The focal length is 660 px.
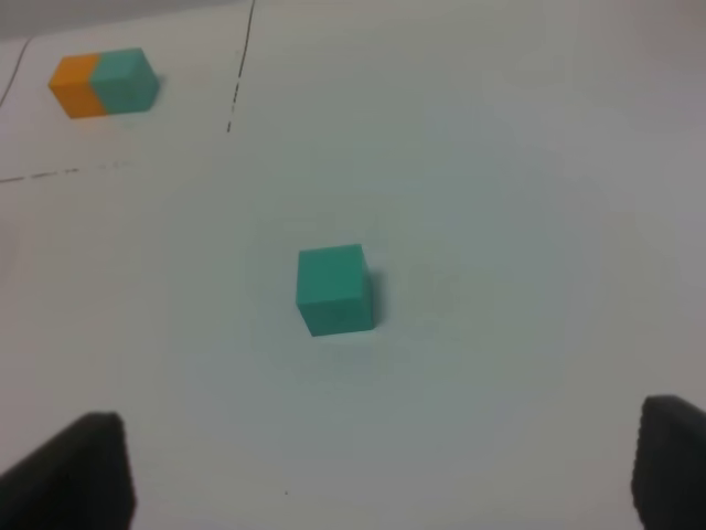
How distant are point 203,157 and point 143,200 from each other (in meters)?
0.06

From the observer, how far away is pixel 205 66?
662 millimetres

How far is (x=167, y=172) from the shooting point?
57.0cm

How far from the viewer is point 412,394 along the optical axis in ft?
1.32

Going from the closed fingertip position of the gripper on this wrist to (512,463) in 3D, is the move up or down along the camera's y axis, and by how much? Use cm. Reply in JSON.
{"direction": "down", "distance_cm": 7.6}

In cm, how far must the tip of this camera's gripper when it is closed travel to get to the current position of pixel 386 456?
27.3

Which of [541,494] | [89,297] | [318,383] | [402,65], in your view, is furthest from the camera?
[402,65]

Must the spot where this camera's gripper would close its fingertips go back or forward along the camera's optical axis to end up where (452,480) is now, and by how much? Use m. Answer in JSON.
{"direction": "forward", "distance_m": 0.247}

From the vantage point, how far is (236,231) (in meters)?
0.51

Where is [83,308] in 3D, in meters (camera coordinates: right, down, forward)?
(-0.195, 0.029, 0.489)

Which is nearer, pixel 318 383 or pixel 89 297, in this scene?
pixel 318 383

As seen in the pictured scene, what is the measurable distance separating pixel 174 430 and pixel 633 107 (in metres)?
0.42

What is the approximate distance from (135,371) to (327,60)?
0.35 metres

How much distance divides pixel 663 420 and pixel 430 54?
0.55 m

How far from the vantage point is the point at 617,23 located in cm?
59.6

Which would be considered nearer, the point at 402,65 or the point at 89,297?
the point at 89,297

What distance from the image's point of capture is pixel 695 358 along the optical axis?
387 mm

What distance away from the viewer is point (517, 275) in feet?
1.46

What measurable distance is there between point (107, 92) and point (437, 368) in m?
0.41

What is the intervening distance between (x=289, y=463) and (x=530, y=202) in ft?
0.82

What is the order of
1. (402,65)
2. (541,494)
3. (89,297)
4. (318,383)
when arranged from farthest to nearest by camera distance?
(402,65), (89,297), (318,383), (541,494)

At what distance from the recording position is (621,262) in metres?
0.44

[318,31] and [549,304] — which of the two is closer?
[549,304]

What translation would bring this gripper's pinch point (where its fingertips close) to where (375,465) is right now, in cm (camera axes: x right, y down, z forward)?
(1.0, 8.1, 26.0)

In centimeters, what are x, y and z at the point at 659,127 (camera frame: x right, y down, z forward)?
(23.3, -10.7, 50.8)

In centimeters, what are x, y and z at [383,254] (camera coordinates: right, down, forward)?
(2.3, -1.1, 47.5)

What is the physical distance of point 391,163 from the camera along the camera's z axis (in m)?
0.53
